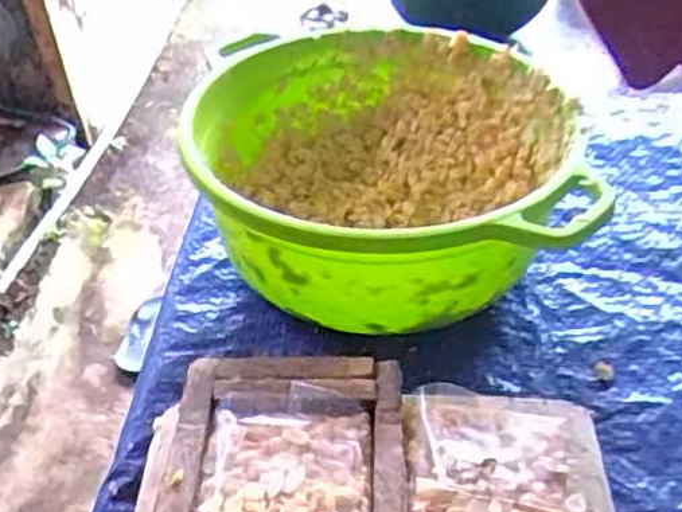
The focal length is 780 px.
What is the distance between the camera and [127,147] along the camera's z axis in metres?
2.170

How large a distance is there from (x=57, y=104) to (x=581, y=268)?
1.789 metres

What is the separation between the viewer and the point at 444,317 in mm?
377

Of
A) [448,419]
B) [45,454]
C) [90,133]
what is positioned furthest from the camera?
[90,133]

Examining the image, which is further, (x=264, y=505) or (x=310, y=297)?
(x=310, y=297)

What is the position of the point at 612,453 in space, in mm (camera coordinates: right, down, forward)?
(124, 90, 356)

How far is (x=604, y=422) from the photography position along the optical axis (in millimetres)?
367

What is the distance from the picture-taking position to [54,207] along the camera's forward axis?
1.791 metres

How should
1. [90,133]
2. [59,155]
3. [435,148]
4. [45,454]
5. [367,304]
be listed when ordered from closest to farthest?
[367,304] < [435,148] < [45,454] < [59,155] < [90,133]

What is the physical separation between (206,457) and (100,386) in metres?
1.320

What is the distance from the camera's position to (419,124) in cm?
48.4

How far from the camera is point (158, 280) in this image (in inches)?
67.25

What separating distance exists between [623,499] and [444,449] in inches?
4.17

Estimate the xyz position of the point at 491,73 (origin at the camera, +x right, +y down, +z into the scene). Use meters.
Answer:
(0.089, -0.108, 0.459)

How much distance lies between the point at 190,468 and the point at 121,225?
5.445ft

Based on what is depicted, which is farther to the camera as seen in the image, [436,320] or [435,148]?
[435,148]

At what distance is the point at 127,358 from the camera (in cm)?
156.1

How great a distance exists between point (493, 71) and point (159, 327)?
0.241 metres

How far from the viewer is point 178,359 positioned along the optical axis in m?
0.397

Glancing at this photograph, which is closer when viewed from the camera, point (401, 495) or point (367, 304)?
point (401, 495)

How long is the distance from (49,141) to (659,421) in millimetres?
1715

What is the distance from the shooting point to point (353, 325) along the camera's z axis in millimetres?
381

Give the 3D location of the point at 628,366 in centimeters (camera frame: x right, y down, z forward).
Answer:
(14.4, 5.5, 39.1)
